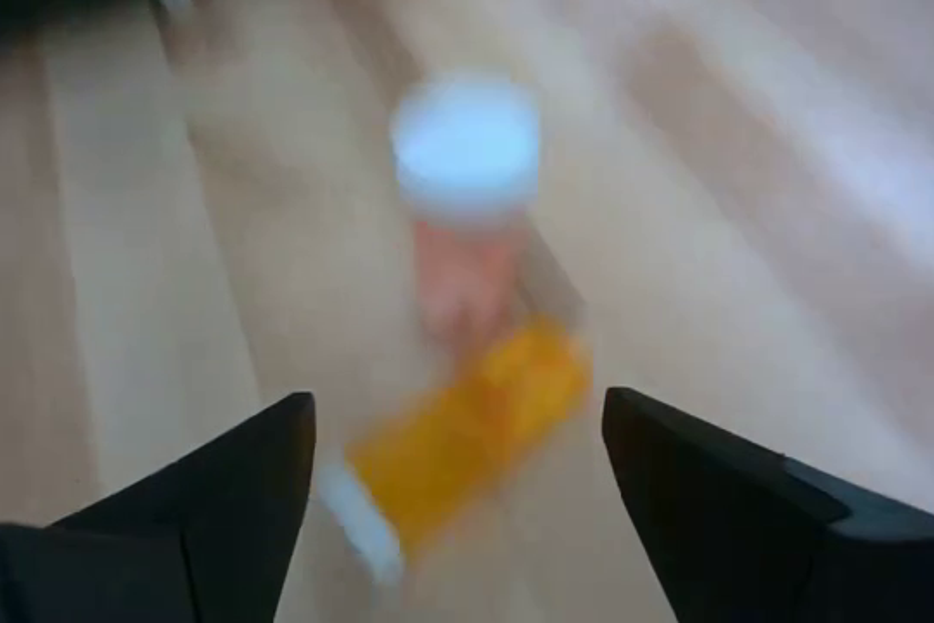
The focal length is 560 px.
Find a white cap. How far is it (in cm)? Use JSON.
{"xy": [466, 128], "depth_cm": 10.0}
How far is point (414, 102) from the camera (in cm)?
19.2
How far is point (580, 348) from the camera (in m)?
0.143
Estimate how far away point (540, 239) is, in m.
0.160
